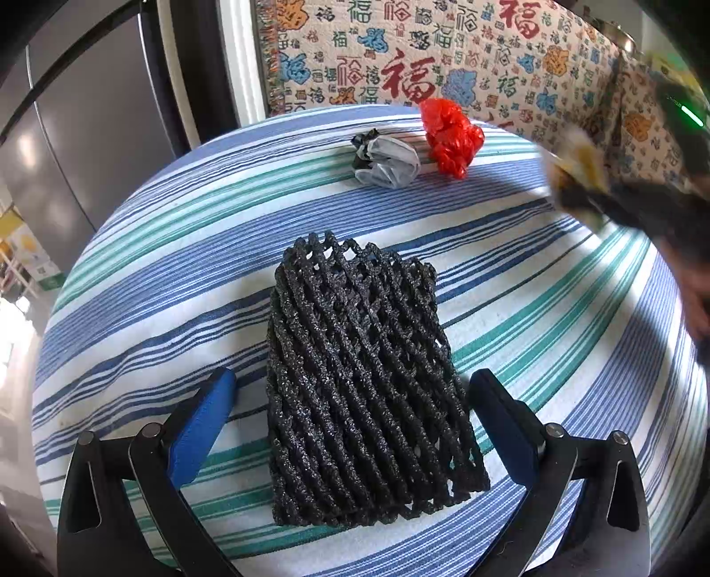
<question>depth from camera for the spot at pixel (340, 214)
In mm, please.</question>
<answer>Roughly 174 millimeters from the viewpoint.</answer>
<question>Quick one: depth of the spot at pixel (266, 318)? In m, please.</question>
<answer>Roughly 0.128 meters from the viewpoint.</answer>
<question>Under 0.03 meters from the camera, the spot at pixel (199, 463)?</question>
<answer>no</answer>
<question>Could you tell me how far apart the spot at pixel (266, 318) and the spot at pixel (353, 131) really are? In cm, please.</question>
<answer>I'd say 23.7 centimeters.</answer>
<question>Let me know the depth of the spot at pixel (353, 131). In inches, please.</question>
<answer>That's 10.4 inches.</answer>
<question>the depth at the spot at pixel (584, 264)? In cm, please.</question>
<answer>The spot at pixel (584, 264) sits about 15.4 centimeters away.</answer>
